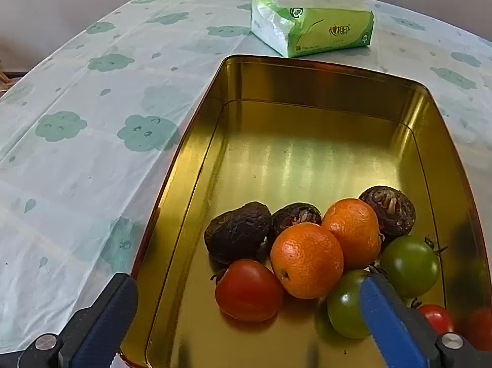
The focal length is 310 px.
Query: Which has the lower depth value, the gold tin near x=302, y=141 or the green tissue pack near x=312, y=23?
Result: The gold tin sits closer.
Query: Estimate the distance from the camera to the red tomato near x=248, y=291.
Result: Close to 14.9 centimetres.
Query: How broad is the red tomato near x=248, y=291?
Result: 3.5 centimetres, roughly.
